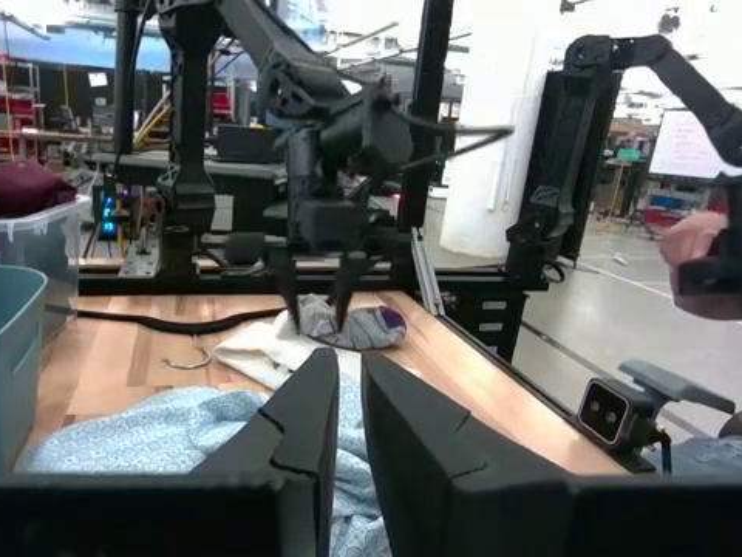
distance from fingertips to the pale blue-grey cloth at pixel (153, 440)?
24.6 cm in a straight line.
